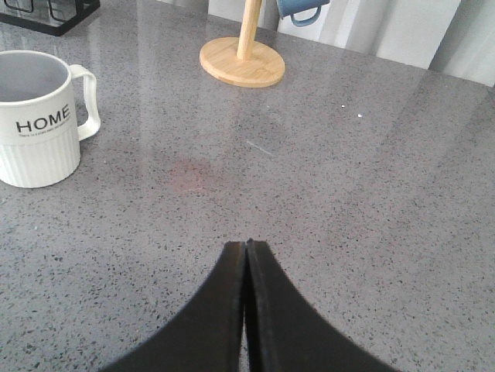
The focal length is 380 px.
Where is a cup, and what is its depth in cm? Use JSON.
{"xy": [42, 135], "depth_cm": 31.5}
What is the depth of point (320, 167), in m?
0.447
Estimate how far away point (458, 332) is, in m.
0.324
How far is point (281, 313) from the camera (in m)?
0.075
